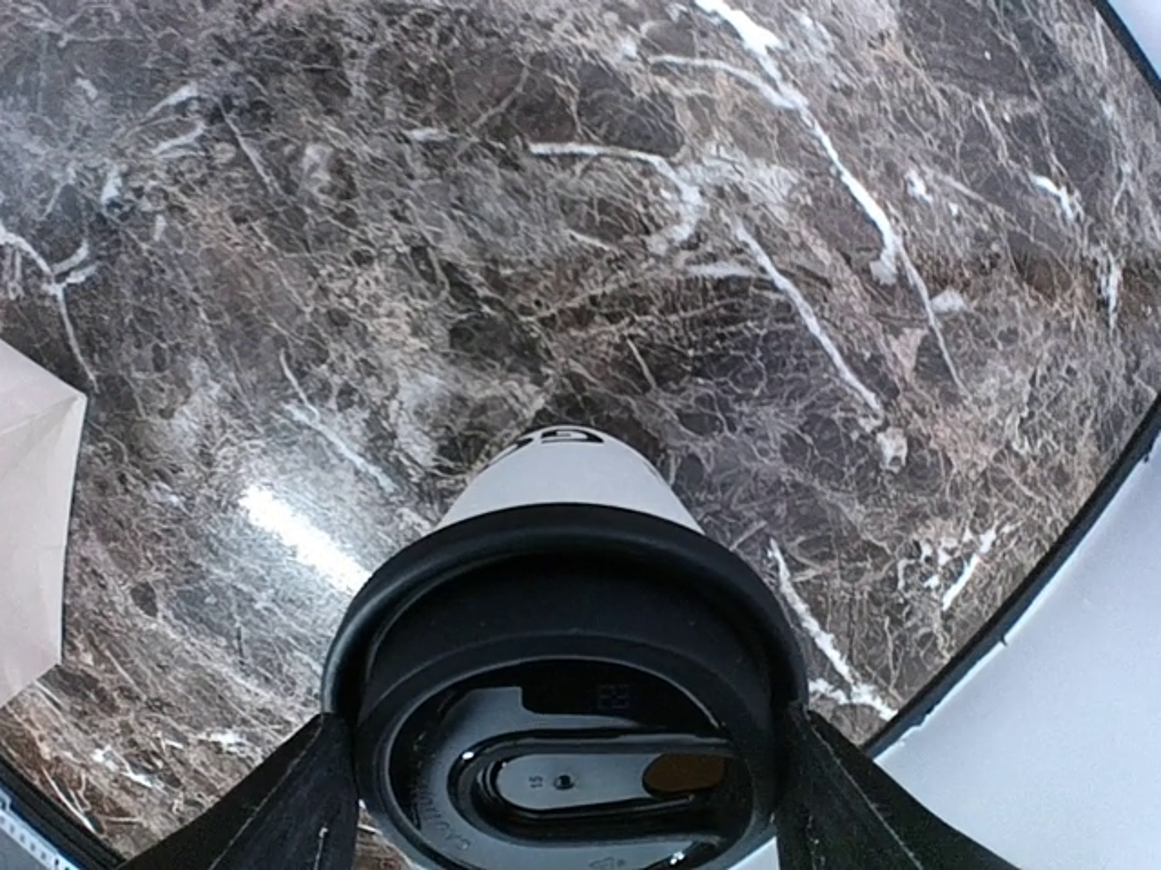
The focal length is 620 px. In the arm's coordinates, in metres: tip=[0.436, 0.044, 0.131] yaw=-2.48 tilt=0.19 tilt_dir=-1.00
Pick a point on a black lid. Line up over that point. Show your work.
Black lid: pixel (563, 725)
Spot straight below the gripper: (566, 751)
Gap right in the image ~ 0.000 m
Gap up in the image ~ 0.013 m
Image right, in the arm's axes = (cos(yaw), sin(yaw)) = (cos(-2.48), sin(-2.48)) = (-0.789, -0.614)
Image up, in the arm's axes = (-sin(yaw), cos(yaw)) = (0.614, -0.789)
Move = gap right * image right + gap up * image up = 0.000 * (-0.789, -0.614) + 0.013 * (0.614, -0.789) = (0.008, -0.010) m
New position = tip + move = (0.436, 0.044) + (0.008, -0.010) = (0.444, 0.034) m
Length of the move = sqrt(0.008**2 + (-0.010)**2) = 0.013 m
Lined up before the move (within 0.02 m)? 0.013 < 0.02, so yes
